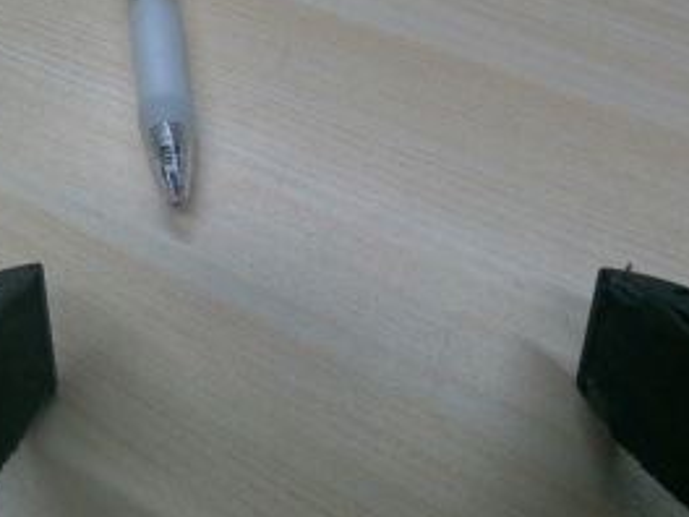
1. Compute the depth difference, the spot at pixel (502, 30) minus the spot at pixel (225, 351). (in m)
0.045 m
2. The spot at pixel (643, 178) is how far from the camera in m?
0.131 m
3. How far is the pen @ (160, 66) from where the picture was taken in m?
0.119 m
4. The spot at pixel (306, 1) vs the spot at pixel (580, 259): is the first one nearer the camera?
no
